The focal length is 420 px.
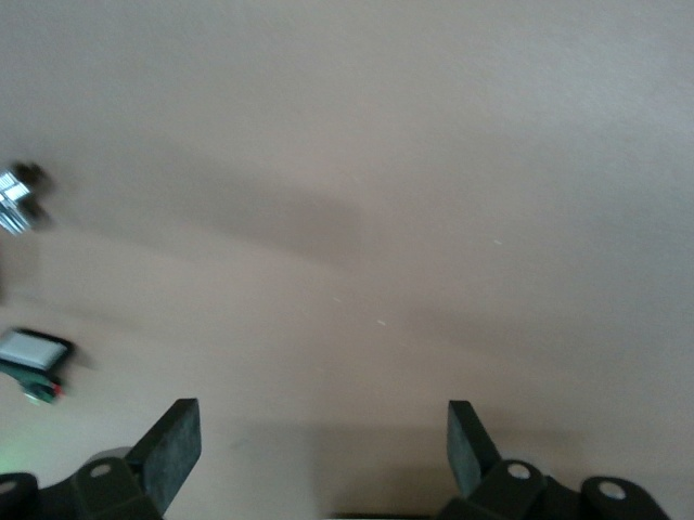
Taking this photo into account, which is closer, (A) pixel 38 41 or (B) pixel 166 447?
(B) pixel 166 447

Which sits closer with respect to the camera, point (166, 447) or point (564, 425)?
point (166, 447)

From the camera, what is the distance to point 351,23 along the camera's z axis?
22.0 centimetres

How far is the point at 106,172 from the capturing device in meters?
0.269

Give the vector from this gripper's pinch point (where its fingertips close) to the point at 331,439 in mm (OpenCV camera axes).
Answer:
(-6, 87, 194)

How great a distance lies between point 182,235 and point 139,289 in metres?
0.061

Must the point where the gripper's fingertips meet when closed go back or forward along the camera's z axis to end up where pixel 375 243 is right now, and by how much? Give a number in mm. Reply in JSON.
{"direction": "forward", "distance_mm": 110}

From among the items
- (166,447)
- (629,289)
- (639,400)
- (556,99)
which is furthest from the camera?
(639,400)

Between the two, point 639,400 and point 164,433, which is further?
point 639,400

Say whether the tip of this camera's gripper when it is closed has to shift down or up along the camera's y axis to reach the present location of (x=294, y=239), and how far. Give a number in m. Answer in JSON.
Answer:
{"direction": "up", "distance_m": 0.079}

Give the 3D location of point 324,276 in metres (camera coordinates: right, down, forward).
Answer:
(-0.018, 0.008, 0.288)

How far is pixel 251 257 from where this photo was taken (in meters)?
0.287

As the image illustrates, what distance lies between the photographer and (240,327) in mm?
314

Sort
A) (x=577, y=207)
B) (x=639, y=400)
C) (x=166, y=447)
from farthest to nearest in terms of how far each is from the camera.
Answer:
1. (x=639, y=400)
2. (x=577, y=207)
3. (x=166, y=447)

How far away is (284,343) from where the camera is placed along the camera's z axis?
0.317m

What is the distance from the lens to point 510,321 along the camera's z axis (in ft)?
0.953

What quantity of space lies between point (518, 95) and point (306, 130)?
12.0 centimetres

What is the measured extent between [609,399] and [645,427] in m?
0.042

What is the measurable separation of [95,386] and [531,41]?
0.406 metres

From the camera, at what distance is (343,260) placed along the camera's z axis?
28.2 cm

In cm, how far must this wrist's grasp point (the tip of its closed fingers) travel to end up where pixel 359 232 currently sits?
13.7

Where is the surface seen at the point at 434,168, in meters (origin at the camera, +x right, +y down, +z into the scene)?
(0.050, -0.057, 0.249)

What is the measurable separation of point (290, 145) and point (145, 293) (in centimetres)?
15.8

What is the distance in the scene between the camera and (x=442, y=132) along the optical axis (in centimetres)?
24.0

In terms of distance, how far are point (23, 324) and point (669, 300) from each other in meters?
0.474

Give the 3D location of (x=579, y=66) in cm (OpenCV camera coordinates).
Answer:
(12.1, -10.4, 21.9)

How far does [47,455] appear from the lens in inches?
15.85
